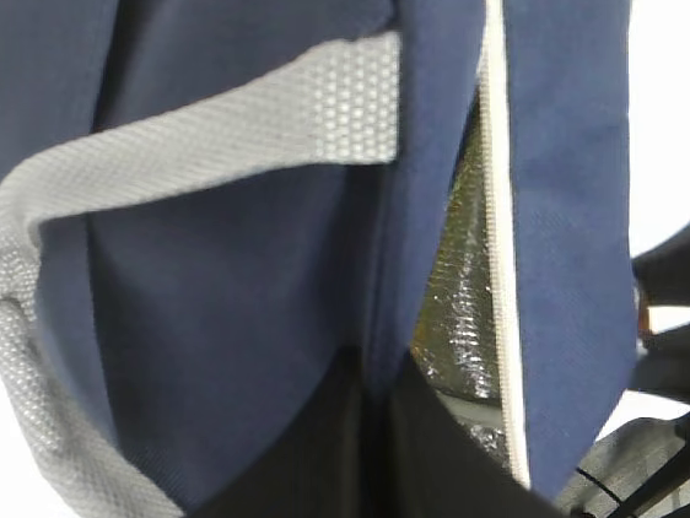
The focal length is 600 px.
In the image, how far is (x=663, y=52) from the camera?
15.24 inches

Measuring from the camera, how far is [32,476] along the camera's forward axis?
0.287 meters

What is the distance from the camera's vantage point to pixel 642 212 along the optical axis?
1.320 ft

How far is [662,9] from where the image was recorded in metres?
0.381

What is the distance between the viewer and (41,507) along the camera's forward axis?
292 mm
